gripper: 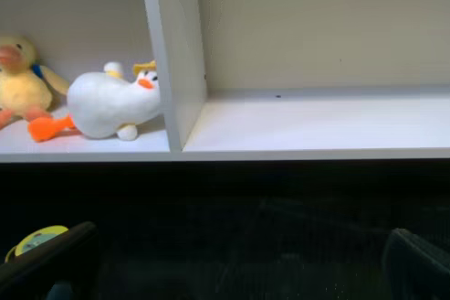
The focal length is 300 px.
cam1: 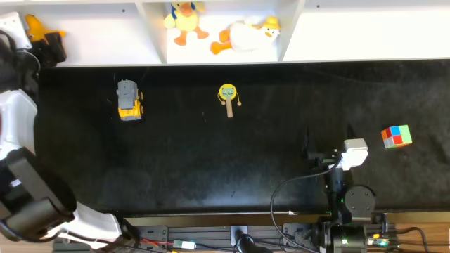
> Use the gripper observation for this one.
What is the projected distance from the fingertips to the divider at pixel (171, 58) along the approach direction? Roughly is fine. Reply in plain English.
Estimated 0.22 m.
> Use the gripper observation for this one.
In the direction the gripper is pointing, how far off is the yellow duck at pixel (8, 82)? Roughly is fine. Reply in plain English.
Roughly 0.30 m.
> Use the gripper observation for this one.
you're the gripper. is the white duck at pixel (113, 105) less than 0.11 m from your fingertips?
no
